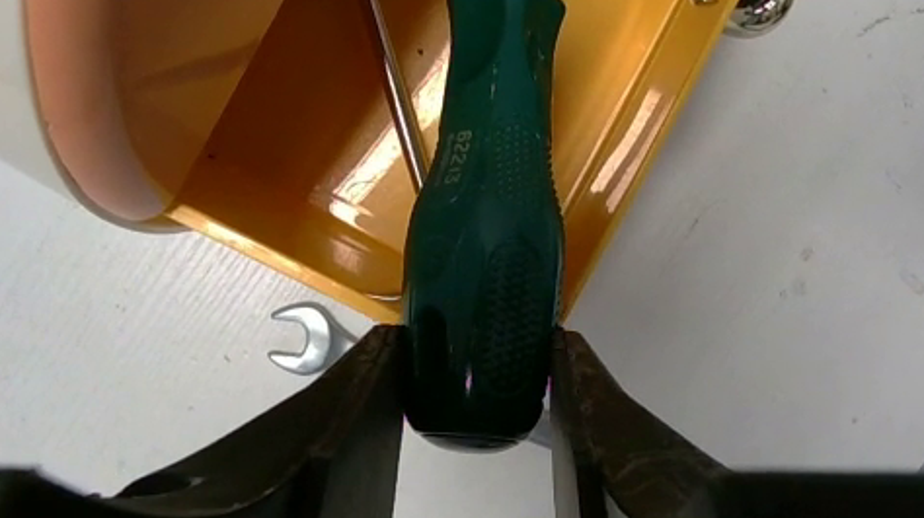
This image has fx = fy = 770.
1. tool tip to the green-handled screwdriver, distance please
(in metres) Answer in JSON.
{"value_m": 0.023}
